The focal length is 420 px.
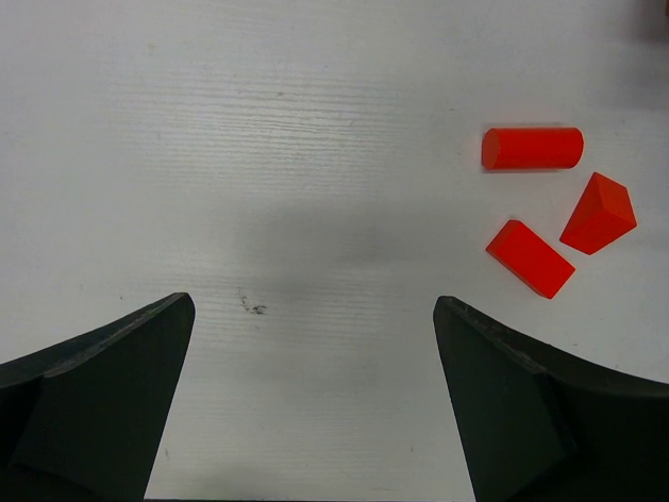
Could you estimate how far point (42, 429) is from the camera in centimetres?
7.1

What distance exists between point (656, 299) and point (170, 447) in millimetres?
339

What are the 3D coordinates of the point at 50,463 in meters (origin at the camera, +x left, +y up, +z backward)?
(0.052, -0.039, -0.073)

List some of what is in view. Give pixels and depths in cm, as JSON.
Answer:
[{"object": "small wedge-like block", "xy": [530, 257], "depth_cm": 25.5}, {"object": "cylinder", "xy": [532, 149], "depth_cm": 23.3}]

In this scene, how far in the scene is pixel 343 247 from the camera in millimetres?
257

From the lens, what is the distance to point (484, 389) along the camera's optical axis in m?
0.10

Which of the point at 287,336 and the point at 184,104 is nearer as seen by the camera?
the point at 184,104

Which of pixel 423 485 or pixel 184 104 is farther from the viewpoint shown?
pixel 423 485

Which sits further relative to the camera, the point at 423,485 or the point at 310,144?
the point at 423,485

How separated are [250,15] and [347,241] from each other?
0.14m

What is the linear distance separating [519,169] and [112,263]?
25.6 cm

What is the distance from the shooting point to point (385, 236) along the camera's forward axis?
0.847 ft

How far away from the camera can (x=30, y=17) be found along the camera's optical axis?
0.740ft

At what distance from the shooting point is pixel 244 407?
0.27 meters

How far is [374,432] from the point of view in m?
0.28

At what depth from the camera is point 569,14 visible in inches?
9.68

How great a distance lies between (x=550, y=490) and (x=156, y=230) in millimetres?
233

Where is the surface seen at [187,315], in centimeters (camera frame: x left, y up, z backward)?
(5.2, -2.3, -14.6)
